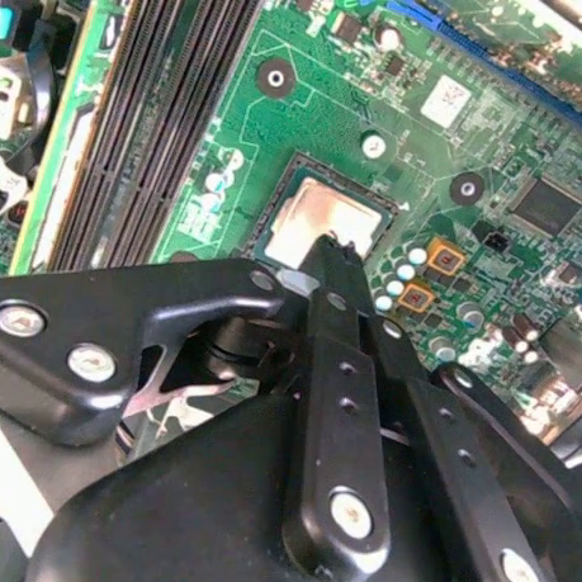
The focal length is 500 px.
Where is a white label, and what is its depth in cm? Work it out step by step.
Position in the image: (449, 98)
Opposite edges: (431, 92), (460, 111)
Apparent size = sqrt((460 - 431)^2 + (111 - 92)^2) = 35 px
Actual size ≈ 1.1 cm
Depth = focal length * actual size / apparent size = 500 * 1.1 / 35 = 15.7 cm
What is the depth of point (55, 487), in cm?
6.3
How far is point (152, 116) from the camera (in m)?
0.160
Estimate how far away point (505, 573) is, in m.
0.066
